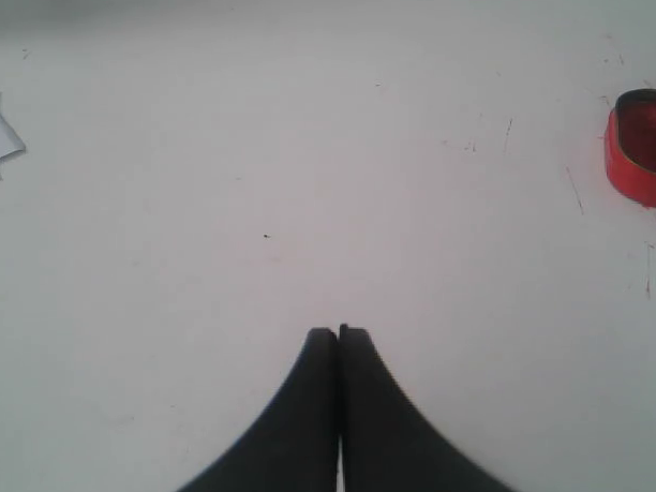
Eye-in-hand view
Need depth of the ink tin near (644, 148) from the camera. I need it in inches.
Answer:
12 in.
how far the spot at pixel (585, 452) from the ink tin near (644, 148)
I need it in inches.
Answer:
8 in.
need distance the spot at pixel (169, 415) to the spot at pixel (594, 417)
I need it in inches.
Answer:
7 in.
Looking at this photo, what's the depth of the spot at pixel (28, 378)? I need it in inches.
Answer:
9 in.
